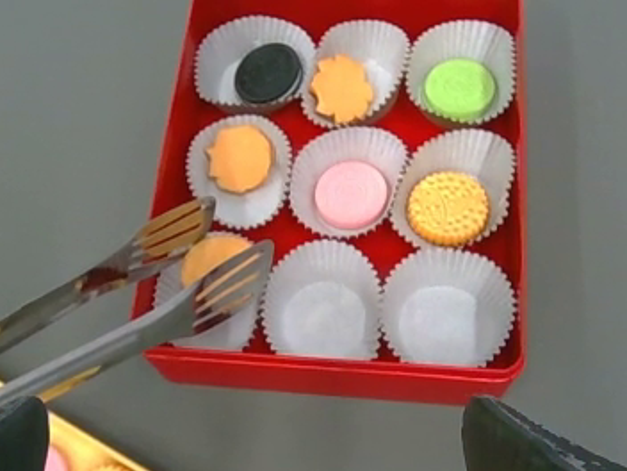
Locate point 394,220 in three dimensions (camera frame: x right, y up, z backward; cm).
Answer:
(4.7, 0.8, -41.7)

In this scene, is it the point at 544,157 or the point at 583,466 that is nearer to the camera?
the point at 583,466

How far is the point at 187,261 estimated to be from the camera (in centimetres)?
40.3

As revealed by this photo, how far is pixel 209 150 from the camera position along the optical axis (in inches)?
17.44

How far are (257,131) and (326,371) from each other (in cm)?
17.2

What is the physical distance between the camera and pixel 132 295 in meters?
0.426

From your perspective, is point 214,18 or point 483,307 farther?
point 214,18

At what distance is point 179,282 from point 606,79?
0.298 m

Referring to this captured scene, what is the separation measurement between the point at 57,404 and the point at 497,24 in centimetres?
36.0

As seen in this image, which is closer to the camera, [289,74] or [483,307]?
[483,307]

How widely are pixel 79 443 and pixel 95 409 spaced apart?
2.2 centimetres

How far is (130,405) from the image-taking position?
0.394 metres

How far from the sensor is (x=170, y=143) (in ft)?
1.351

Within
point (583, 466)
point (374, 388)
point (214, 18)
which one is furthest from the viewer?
point (214, 18)

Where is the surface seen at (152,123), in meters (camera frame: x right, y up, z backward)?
(-0.111, 0.075, -0.483)

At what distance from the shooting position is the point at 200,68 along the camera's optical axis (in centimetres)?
46.3

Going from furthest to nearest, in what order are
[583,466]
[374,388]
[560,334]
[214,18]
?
[214,18] → [560,334] → [374,388] → [583,466]

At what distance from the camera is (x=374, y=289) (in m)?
0.394

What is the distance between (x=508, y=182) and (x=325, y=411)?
0.541 feet

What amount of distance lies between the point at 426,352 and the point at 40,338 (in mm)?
234

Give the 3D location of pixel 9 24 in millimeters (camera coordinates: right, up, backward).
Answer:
(-233, 161, -539)

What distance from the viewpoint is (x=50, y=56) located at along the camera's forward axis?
0.520m

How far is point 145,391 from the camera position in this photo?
0.397 metres
